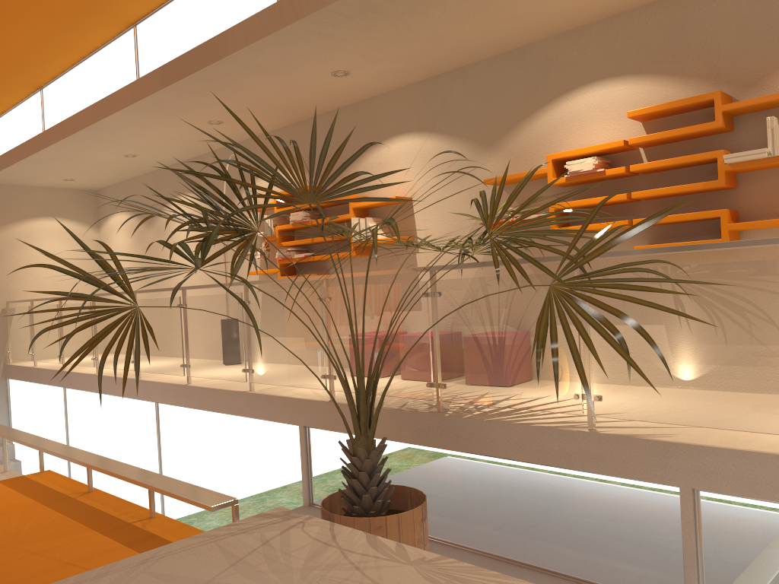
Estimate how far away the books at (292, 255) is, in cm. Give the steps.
Edge pixels: (275, 255), (303, 256)
True size ≈ 29.9 cm
Size in pixels = √((303 − 275)² + (256 − 255)²) = 28 px
Focal length ≈ 670 px
Distance = focal length × true size ÷ size in pixels = 670 × 29.9 ÷ 28 = 715.5 cm
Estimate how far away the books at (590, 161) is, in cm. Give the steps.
Edge pixels: (566, 161), (610, 159)
True size ≈ 30.8 cm
Size in pixels = √((610 − 566)² + (161 − 159)²) = 44 px
Distance = focal length × true size ÷ size in pixels = 670 × 30.8 ÷ 44 = 469.0 cm
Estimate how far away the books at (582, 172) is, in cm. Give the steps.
Edge pixels: (567, 174), (602, 169)
True size ≈ 24.8 cm
Size in pixels = √((602 − 567)² + (174 − 169)²) = 35 px
Distance = focal length × true size ÷ size in pixels = 670 × 24.8 ÷ 35 = 474.7 cm
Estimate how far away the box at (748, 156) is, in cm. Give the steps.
Edge pixels: (723, 159), (768, 152)
True size ≈ 26.8 cm
Size in pixels = √((768 − 723)² + (159 − 152)²) = 46 px
Distance = focal length × true size ÷ size in pixels = 670 × 26.8 ÷ 46 = 390.3 cm
